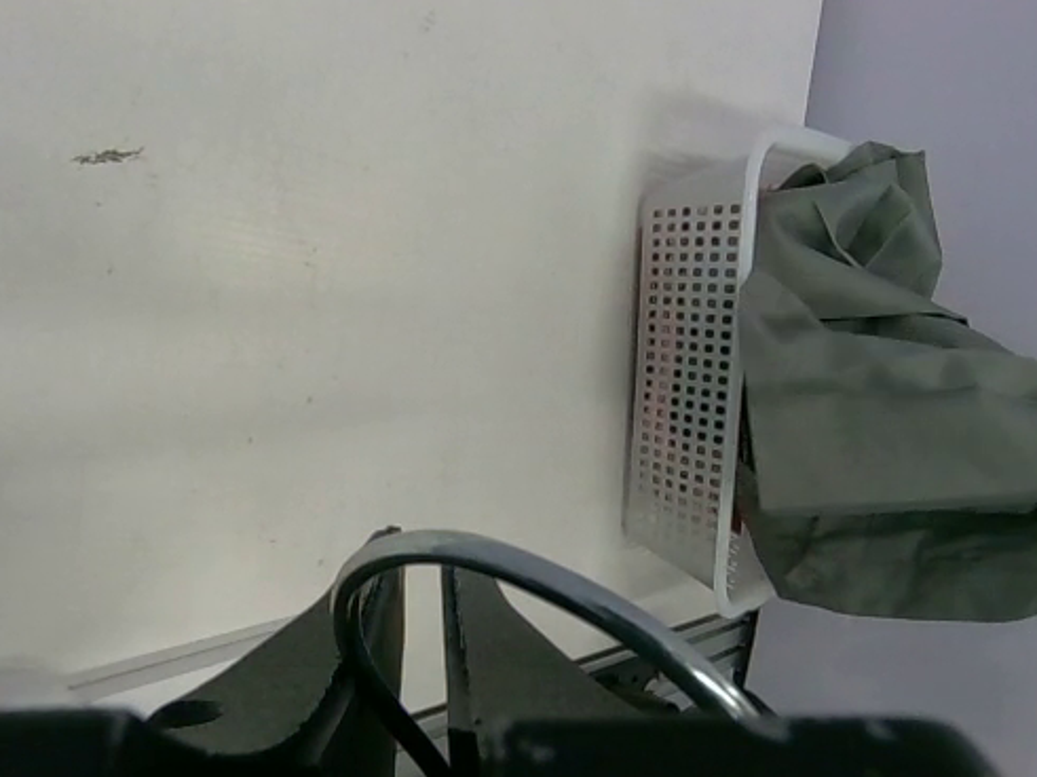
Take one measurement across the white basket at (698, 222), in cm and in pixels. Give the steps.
Real size ≈ 29.7 cm
Edge pixels: (678, 566), (749, 155)
Apparent size = √((749 - 678)² + (566 - 155)²) = 417 px
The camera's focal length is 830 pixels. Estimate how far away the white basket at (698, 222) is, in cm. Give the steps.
Distance = focal length · real size / apparent size = 830 · 29.7 / 417 = 59.1 cm
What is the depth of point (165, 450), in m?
0.372
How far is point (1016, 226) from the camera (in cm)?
75.6
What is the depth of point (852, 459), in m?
0.515
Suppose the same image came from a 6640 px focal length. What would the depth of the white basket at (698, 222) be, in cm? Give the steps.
Distance = focal length · real size / apparent size = 6640 · 29.7 / 417 = 472.9 cm
